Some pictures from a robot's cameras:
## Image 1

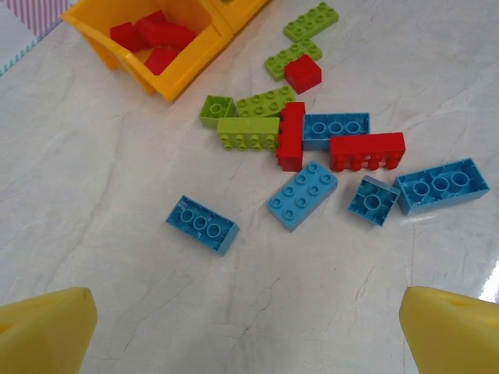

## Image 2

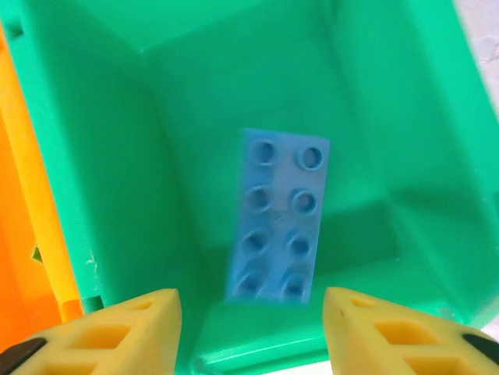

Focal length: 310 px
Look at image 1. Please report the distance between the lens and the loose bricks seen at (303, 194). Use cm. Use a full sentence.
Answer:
From the lens, the loose bricks seen at (303, 194) is about 28.0 centimeters away.
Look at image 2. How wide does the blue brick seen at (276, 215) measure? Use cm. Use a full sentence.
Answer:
The blue brick seen at (276, 215) measures 3.4 centimeters across.
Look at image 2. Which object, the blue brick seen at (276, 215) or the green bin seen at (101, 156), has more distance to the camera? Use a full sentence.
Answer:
Seen from the camera, of the blue brick seen at (276, 215) and the green bin seen at (101, 156) the further one is the blue brick.
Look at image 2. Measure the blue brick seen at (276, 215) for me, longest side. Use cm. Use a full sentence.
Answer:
The longest side of the blue brick seen at (276, 215) is approximately 7.1 centimeters.
